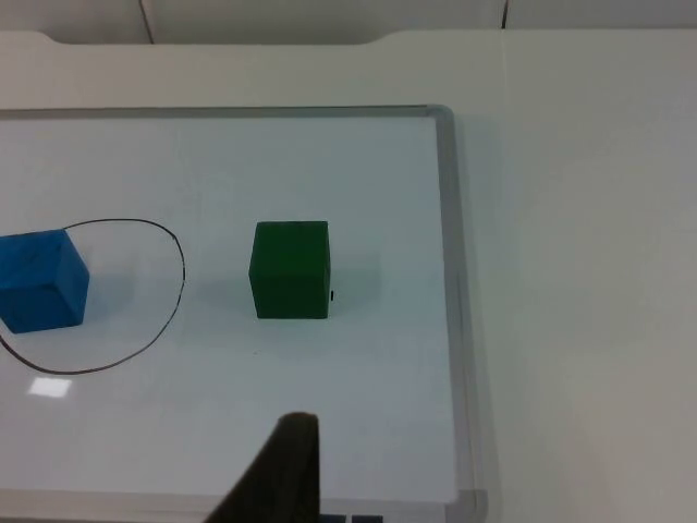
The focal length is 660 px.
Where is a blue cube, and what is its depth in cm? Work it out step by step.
Location: (43, 279)
Edges: (36, 232), (49, 329)
Size in the image = √((49 - 36)² + (329 - 232)²) = 98 px
Physical size ≈ 6.7 cm
Distance from the camera = focal length × physical size / size in the image = 660 × 6.7 / 98 = 45.1 cm
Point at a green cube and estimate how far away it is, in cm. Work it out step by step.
Location: (291, 269)
Edges: (289, 221), (289, 318)
Size in the image = 318 - 221 = 97 px
Physical size ≈ 6.7 cm
Distance from the camera = focal length × physical size / size in the image = 660 × 6.7 / 97 = 45.6 cm
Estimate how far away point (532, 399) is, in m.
0.416
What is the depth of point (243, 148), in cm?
58.5
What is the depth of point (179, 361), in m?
0.444
